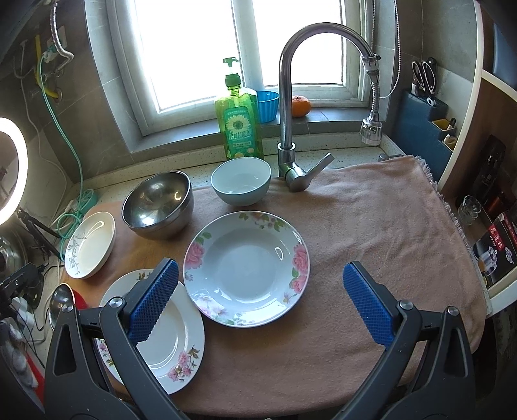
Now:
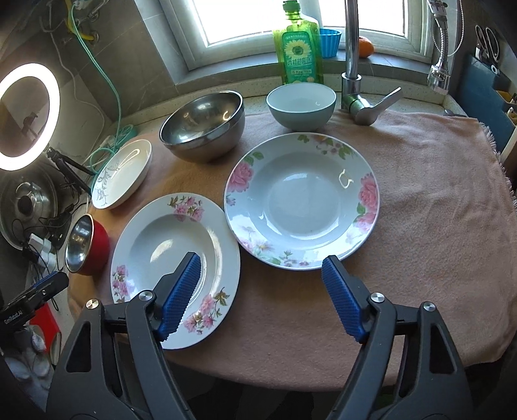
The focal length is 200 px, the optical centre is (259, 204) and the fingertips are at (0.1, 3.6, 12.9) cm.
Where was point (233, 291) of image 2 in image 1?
[202, 347]
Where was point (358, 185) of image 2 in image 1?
[291, 253]
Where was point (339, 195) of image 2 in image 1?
[276, 263]
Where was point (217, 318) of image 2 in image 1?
[193, 368]
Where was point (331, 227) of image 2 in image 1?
[272, 290]
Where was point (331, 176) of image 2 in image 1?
[269, 247]
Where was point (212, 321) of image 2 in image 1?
[189, 371]
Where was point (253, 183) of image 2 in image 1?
[205, 260]
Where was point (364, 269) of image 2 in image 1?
[304, 318]
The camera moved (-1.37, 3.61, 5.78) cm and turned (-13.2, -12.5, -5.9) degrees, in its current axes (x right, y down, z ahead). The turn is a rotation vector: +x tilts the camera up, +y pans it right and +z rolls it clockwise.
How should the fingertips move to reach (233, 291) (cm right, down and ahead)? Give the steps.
Same point in image 1: (202, 347)
Lens distortion: too large to triangulate
Depth ~ 18.0 cm
Right of the camera ~ -2.5 cm
Down from the camera ~ 8.5 cm
Offset = (right, down, depth) - fingertips = (-2.5, 8.5, 18.0) - (0.1, 3.6, 12.9) = (-2.6, 4.9, 5.1) cm
If I closed now, would that point be between the fingertips? no
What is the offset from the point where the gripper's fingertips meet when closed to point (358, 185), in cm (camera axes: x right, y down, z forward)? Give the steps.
Same point in image 1: (291, 253)
Lens distortion: too large to triangulate
Depth ~ 21.4 cm
Right of the camera ~ 11.6 cm
Down from the camera ~ -2.2 cm
Offset = (right, down, depth) - fingertips = (11.6, -2.2, 21.4) - (0.1, 3.6, 12.9) = (11.5, -5.8, 8.5) cm
If I closed now, would that point be between the fingertips? no
